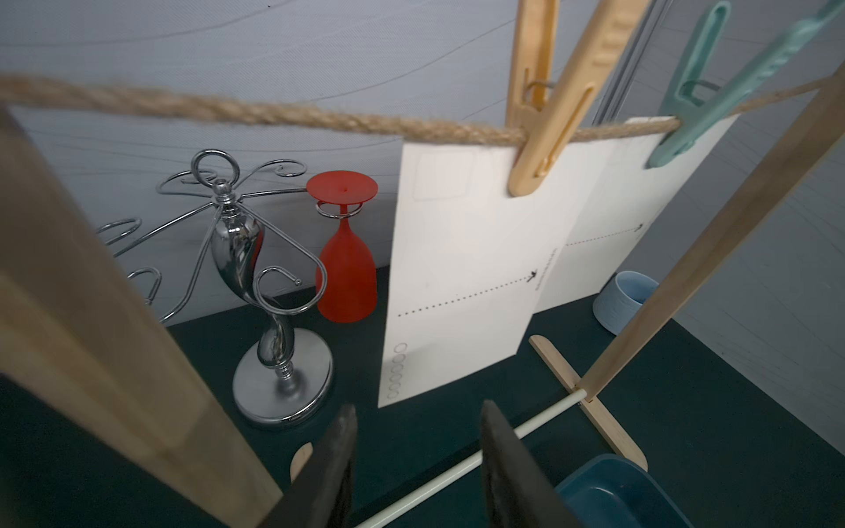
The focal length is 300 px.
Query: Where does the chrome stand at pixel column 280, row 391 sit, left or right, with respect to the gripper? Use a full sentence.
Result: Relative to my fingers, the chrome stand at pixel column 280, row 391 is on my left.
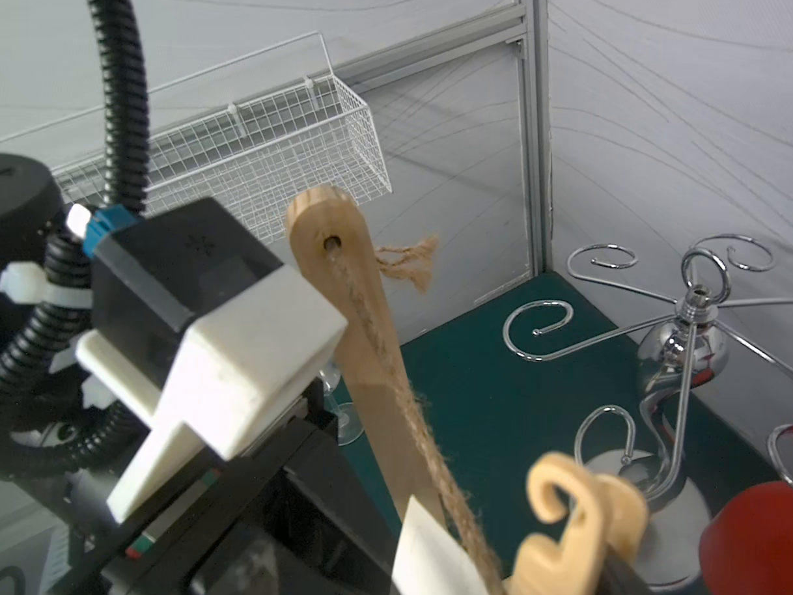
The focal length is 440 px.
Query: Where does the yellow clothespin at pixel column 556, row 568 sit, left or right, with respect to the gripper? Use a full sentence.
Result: Relative to my fingers, the yellow clothespin at pixel column 556, row 568 is on my right.
